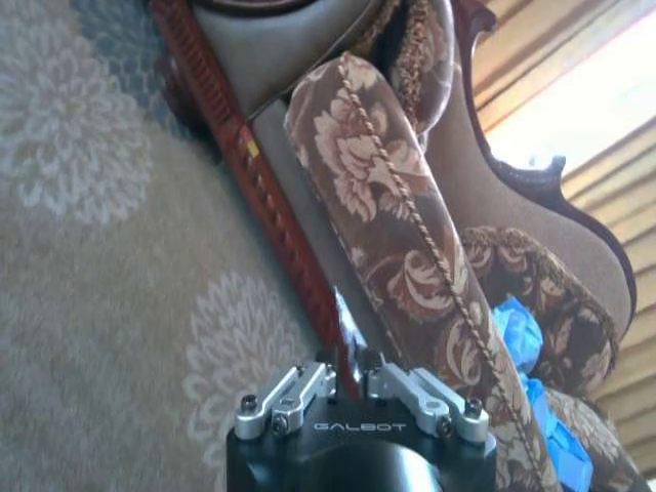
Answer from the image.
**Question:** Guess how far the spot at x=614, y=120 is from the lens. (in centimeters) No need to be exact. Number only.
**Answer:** 191

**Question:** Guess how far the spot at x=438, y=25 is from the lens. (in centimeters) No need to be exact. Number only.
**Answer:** 75

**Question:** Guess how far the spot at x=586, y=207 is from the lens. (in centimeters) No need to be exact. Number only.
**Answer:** 205

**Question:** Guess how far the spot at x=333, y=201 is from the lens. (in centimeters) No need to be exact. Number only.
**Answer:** 69

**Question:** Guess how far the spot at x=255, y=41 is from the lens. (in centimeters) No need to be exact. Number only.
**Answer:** 70

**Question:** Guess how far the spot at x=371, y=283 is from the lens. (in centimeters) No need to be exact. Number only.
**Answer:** 72

